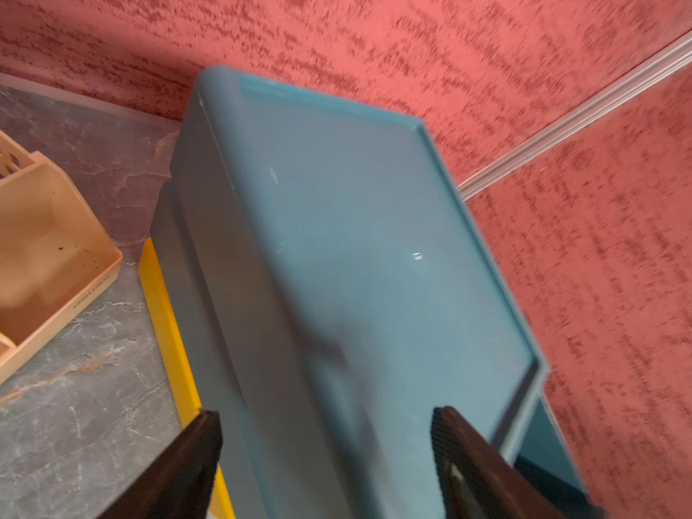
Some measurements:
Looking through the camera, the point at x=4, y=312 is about 19 cm away.
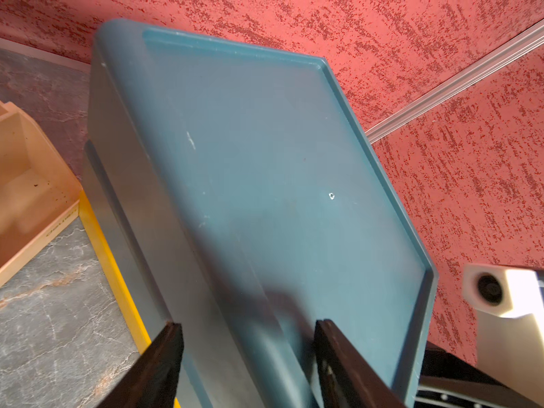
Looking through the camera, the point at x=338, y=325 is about 12 cm away.
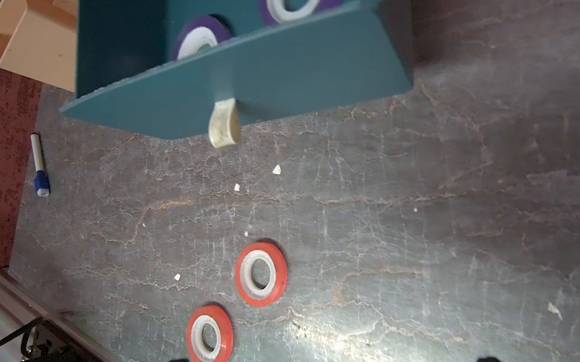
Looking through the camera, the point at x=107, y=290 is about 40 cm away.
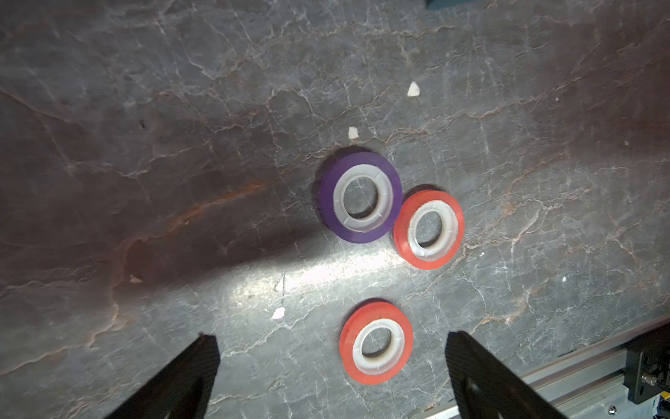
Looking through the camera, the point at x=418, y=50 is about 15 cm away.
